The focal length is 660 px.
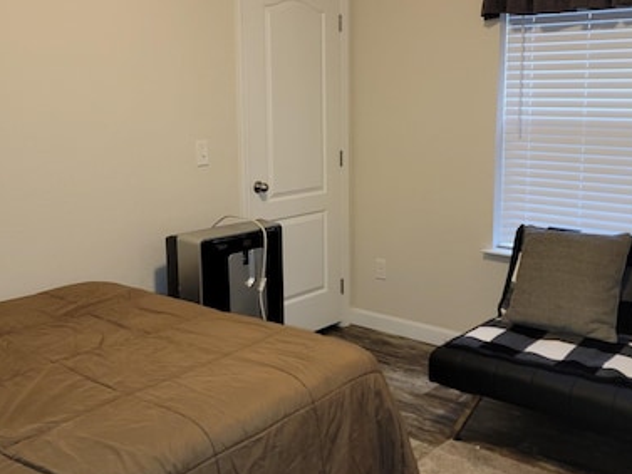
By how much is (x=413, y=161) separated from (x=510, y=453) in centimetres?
174

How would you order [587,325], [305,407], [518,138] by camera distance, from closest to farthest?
[305,407] < [587,325] < [518,138]

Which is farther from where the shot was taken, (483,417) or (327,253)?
(327,253)

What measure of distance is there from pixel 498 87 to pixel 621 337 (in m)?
1.39

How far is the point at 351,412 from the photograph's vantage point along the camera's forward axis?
1.83 m

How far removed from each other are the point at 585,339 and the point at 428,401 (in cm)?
80

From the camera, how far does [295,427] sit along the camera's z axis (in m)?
1.66

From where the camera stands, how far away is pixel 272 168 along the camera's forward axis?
3.57 metres

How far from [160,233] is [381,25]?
1.79 m

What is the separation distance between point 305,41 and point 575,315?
202 cm

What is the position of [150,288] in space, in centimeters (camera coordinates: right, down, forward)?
(-78, 24, 312)

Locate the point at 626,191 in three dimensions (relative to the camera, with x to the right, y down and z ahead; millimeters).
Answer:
(1495, -220, 3123)

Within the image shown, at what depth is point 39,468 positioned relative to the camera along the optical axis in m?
1.31

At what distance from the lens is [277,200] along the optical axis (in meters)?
3.62

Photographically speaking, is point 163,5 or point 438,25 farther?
point 438,25

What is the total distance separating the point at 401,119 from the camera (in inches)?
150

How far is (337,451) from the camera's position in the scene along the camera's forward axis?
5.84ft

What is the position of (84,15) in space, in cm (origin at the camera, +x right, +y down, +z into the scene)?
(-95, -91, 268)

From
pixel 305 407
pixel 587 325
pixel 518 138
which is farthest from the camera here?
pixel 518 138

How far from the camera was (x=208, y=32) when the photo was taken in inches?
125

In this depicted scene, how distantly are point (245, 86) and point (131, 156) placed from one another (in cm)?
75

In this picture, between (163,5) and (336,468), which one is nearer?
(336,468)

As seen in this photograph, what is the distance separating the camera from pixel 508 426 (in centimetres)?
291
